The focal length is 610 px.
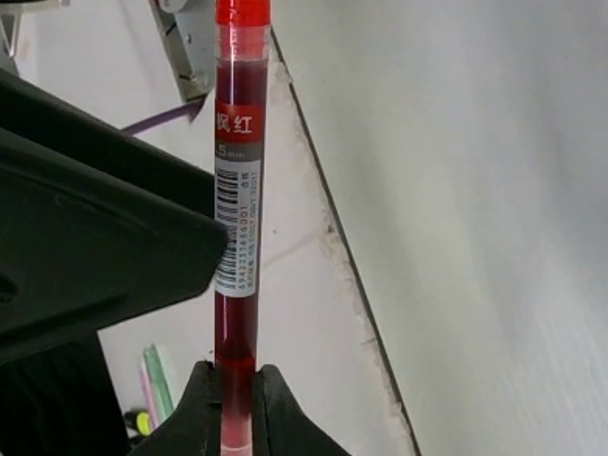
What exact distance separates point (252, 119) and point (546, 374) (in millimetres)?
194

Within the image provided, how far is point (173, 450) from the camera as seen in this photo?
3.41 inches

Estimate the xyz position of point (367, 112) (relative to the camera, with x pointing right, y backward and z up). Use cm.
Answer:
(3.1, -31.2, 5.6)

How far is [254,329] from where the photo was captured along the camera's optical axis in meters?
0.132

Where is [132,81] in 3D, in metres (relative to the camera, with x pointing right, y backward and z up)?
(-0.153, -0.547, 0.130)

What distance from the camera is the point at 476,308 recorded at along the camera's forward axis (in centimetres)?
27.6

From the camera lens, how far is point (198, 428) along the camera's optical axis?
0.096 meters

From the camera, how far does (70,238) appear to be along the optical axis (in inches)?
3.76

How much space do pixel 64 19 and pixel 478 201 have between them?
576mm

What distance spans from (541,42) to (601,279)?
3.42 inches

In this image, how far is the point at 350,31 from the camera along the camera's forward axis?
0.311m

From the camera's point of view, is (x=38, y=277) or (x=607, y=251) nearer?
(x=38, y=277)

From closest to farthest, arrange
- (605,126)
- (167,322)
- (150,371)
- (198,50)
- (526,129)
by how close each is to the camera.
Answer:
(605,126)
(526,129)
(198,50)
(167,322)
(150,371)

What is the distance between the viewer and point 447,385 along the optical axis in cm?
30.0

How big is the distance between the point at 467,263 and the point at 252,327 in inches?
6.56

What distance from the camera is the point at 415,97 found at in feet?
0.931

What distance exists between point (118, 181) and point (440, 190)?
0.205 meters

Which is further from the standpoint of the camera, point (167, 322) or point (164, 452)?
point (167, 322)

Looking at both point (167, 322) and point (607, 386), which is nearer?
point (607, 386)

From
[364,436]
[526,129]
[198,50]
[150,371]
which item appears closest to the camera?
[526,129]

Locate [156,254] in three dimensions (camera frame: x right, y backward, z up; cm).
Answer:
(-2.4, -9.9, -0.4)

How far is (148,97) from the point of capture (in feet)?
1.717
